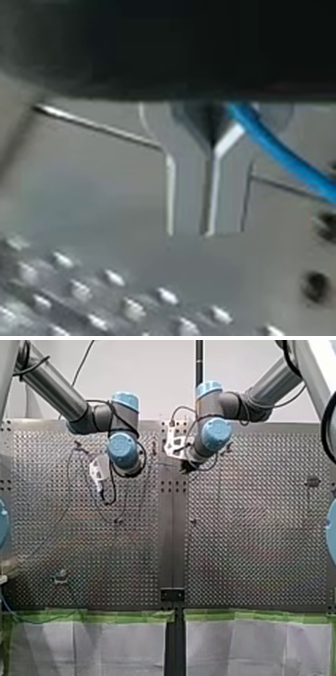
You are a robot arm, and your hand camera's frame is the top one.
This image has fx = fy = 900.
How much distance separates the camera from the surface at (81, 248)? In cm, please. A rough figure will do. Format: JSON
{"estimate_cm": 34}
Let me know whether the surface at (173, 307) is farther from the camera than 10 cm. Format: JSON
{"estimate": true}
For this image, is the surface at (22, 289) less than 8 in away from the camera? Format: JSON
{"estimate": false}
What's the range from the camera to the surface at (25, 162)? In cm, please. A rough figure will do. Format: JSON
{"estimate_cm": 36}
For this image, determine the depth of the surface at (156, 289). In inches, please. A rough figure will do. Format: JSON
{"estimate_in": 13}
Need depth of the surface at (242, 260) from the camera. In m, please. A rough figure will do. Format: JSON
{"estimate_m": 0.34}
